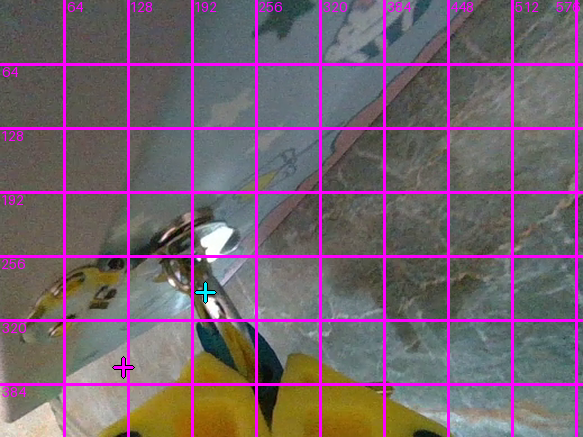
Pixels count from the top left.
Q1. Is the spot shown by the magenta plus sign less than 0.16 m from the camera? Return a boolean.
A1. False

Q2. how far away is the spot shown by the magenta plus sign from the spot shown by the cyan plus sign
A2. 0.250 m.

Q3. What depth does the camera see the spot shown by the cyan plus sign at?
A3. 0.077 m.

